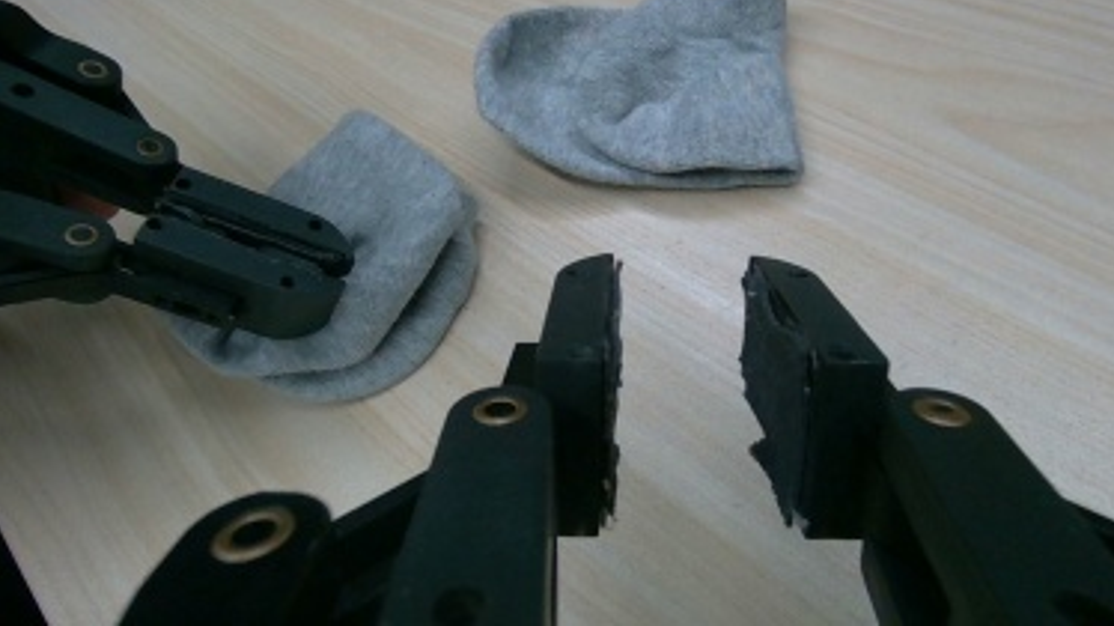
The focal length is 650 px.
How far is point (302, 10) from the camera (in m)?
0.272
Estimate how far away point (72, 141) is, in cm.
13.9
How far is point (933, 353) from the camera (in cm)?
15.0
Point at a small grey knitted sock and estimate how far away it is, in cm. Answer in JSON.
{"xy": [635, 93], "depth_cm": 19.6}
